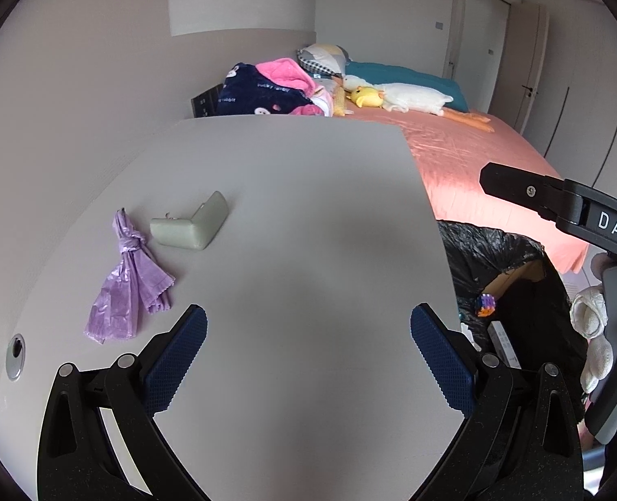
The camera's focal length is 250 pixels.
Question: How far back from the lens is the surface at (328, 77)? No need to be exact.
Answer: 1522 mm.

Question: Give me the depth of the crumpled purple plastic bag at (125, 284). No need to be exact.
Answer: 186 mm.

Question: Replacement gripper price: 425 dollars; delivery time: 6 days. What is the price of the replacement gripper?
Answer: The replacement gripper costs 425 dollars.

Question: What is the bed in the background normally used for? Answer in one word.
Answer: Sleeping

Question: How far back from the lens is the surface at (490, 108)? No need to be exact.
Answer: 2312 mm.

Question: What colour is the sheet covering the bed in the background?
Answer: The sheet on the bed is pink.

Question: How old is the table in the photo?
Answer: I can't tell how old the table is from the photo.

